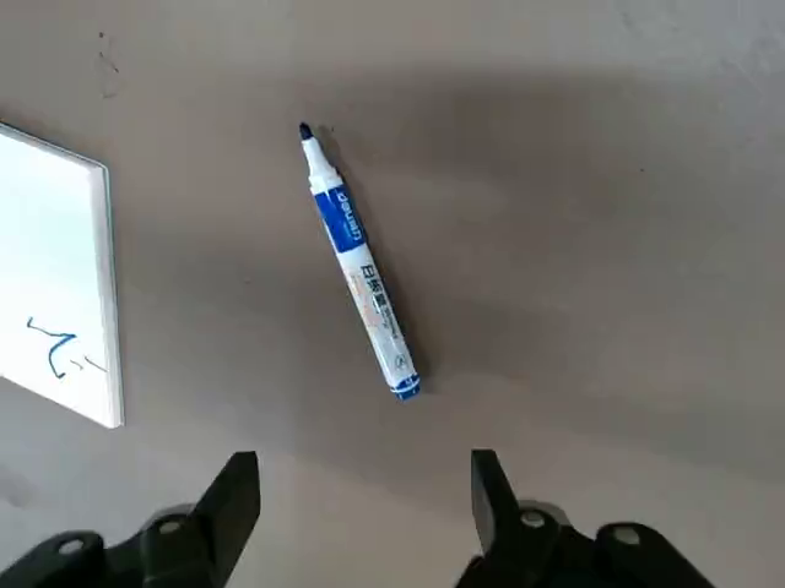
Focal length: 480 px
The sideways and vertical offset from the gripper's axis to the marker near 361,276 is 6 millimeters to the left and 57 millimeters up.
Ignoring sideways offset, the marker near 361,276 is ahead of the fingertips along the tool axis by 64 millimeters.
